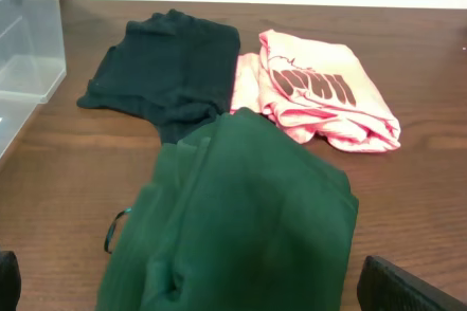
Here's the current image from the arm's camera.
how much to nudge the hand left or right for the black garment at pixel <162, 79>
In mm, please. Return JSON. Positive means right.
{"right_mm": -30}
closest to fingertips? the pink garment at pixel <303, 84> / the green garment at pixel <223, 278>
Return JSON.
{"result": "green garment"}
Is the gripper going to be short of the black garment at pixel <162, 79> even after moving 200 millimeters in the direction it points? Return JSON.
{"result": true}
